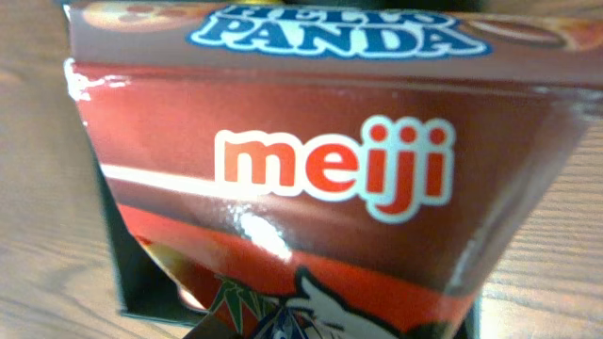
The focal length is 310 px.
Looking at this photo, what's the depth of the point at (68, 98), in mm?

273 millimetres

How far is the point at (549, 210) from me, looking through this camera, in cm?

17.4 centimetres

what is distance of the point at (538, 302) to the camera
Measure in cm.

18.5 centimetres

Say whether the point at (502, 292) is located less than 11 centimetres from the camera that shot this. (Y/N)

N

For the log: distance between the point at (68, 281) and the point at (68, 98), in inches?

7.6 inches

